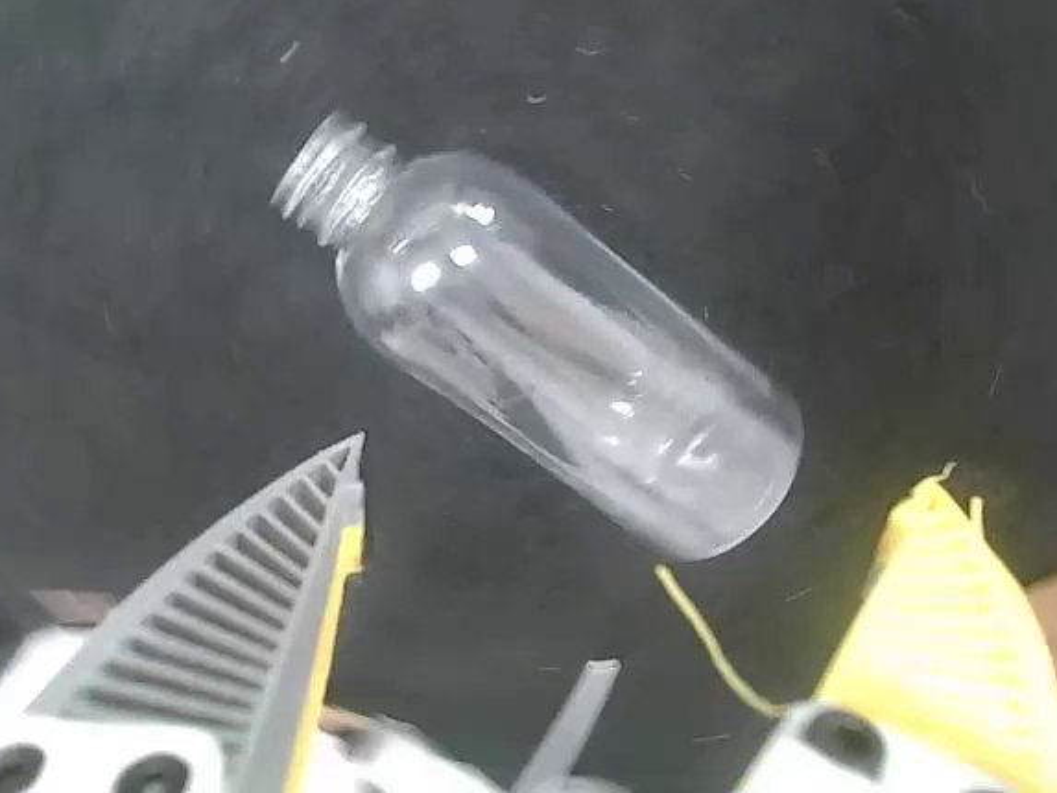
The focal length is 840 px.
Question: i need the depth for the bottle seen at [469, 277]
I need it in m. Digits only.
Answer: 0.18

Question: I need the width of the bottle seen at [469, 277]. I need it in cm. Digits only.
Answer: 5

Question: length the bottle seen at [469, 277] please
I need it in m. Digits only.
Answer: 0.14

